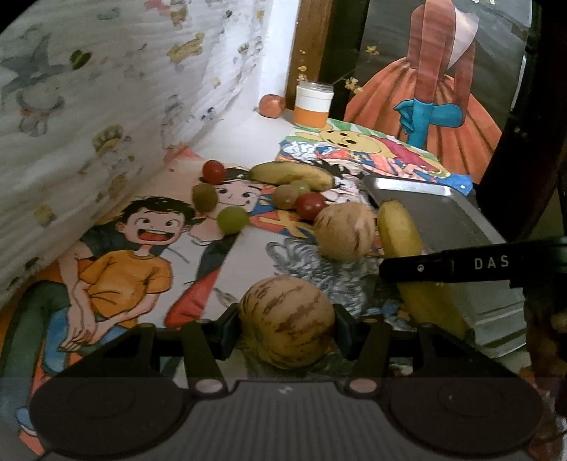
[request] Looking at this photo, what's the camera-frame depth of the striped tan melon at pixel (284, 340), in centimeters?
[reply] ~11.4 cm
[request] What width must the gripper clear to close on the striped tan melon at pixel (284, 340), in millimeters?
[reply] ~46 mm
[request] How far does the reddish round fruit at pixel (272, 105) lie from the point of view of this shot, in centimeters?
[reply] ~56.0 cm
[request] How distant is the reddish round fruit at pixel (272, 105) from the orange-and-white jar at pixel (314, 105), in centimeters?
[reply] ~10.5 cm
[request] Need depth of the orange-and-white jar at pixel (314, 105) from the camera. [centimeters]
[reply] ~52.3 cm
